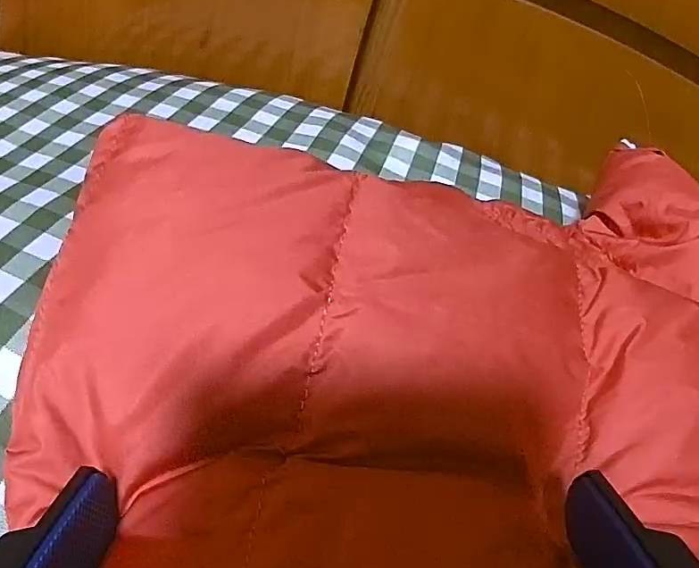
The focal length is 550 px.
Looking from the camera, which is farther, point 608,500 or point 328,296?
point 328,296

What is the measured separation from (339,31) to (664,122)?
26.0 cm

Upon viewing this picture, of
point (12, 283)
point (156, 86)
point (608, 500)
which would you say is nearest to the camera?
point (608, 500)

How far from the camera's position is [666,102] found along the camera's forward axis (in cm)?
35.3

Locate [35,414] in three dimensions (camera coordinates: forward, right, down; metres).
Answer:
(0.116, -0.078, 0.031)

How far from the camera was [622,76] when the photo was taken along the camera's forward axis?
35.4 cm

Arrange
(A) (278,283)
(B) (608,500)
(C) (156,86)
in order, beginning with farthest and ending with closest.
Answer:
(C) (156,86)
(A) (278,283)
(B) (608,500)

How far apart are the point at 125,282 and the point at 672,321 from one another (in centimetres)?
17.0

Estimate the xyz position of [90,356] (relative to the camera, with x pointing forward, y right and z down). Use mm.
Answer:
(121, -63, 17)

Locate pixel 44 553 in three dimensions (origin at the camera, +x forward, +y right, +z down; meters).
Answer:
(0.074, -0.052, 0.044)

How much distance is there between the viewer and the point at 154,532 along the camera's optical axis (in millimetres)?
101

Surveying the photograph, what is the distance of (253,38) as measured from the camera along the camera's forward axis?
16.00 inches

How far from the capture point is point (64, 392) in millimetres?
118

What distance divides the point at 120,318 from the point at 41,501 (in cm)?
4.9

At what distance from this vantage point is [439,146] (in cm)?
35.0

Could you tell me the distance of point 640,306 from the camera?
0.165 meters

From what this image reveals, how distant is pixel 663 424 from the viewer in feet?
0.451

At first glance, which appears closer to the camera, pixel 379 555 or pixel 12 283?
pixel 379 555

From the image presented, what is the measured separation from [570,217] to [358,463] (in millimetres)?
265

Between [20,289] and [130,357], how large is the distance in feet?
0.294

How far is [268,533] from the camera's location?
10.2 cm

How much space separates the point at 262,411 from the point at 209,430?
0.043 ft
